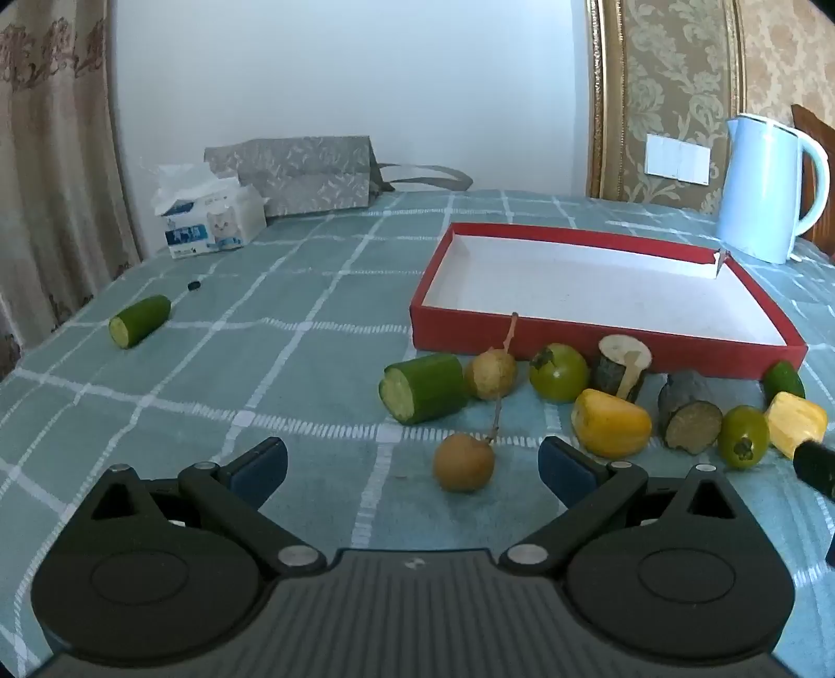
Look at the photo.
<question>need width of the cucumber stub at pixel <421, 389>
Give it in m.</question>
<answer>0.033 m</answer>
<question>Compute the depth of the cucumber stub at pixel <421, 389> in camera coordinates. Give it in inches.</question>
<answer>7.6 in</answer>
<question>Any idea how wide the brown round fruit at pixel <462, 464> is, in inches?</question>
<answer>1.1 in</answer>
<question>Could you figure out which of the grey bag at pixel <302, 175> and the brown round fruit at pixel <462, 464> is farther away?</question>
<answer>the grey bag</answer>
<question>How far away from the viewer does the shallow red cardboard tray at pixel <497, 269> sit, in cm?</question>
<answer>36.8 cm</answer>
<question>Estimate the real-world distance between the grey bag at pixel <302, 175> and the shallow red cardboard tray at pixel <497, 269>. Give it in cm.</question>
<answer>37.6 cm</answer>
